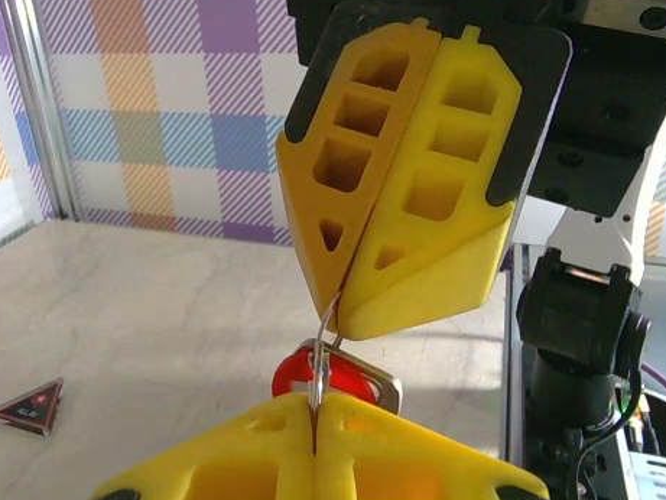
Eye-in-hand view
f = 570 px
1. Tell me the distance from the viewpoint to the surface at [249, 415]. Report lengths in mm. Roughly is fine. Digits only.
84
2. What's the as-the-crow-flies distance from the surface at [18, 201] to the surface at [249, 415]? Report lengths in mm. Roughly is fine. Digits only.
944
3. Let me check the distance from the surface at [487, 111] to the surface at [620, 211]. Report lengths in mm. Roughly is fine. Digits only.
333
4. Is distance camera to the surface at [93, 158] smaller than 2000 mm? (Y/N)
Y
